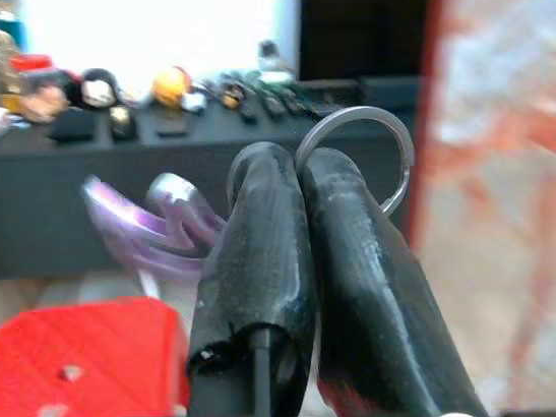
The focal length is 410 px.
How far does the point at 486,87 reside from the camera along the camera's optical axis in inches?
12.04

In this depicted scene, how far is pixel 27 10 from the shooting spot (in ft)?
3.60

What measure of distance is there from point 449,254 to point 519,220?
7.1 cm

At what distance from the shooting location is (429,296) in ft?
0.23

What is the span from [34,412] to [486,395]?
1.785ft

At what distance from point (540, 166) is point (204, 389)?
37.6 centimetres

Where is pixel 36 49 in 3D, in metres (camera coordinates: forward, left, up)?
(1.148, 0.699, 0.460)

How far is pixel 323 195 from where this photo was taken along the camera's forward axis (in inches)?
2.90

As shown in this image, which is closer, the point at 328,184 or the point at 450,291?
the point at 328,184

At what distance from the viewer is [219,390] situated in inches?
2.46

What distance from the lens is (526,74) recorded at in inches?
12.07

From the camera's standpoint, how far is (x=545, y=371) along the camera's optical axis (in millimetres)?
490

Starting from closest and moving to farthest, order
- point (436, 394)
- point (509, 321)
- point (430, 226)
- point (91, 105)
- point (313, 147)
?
point (436, 394) < point (313, 147) < point (430, 226) < point (509, 321) < point (91, 105)

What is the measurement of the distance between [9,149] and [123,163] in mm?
250

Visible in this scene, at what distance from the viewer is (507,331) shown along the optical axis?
0.44 meters

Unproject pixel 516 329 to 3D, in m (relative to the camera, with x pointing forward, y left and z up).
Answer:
(0.443, -0.257, -0.130)

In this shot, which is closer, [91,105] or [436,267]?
[436,267]

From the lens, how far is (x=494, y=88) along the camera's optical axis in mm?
307

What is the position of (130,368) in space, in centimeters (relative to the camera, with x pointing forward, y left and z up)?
(55.7, 20.0, -21.6)

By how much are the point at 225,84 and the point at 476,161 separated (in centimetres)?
96.8

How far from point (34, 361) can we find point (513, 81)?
2.153 feet

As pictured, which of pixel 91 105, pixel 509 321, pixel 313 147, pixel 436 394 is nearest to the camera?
pixel 436 394

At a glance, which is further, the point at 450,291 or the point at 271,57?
the point at 271,57
